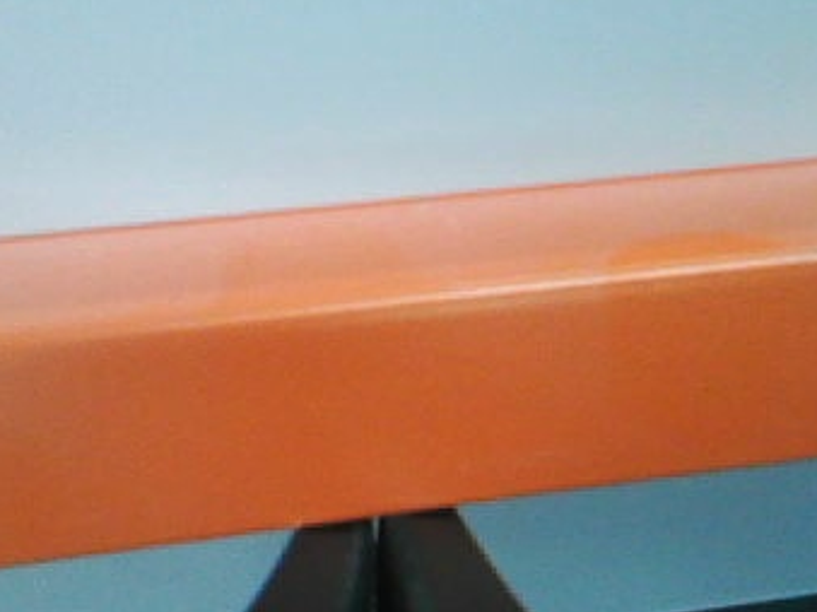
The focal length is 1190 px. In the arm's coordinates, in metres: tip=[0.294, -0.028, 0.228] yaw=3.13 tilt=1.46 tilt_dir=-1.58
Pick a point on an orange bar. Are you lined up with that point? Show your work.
Orange bar: at (355, 425)
Where the gripper would land if it went straight down: (378, 546)
Error right in the picture ≈ -0.002 m
Error up in the picture ≈ -0.007 m, ignoring height (the point only appears above the landing spot because of the viewpoint)
Picture right, in the arm's axes = (cos(yaw), sin(yaw)) = (cos(3.13), sin(3.13)) = (-1.000, 0.012)
Picture up, in the arm's axes = (-sin(yaw), cos(yaw)) = (-0.012, -1.000)
Move = error right × picture right + error up × picture up = -0.002 × (-1.000, 0.012) + (-0.007) × (-0.012, -1.000) = (0.002, 0.007) m
New position = tip + move = (0.294, -0.028) + (0.002, 0.007) = (0.296, -0.021) m
Length of the move = √(0.002² + 0.007²) = 0.007 m
Lined up (within 0.02 m)? 0.007 < 0.02, so yes
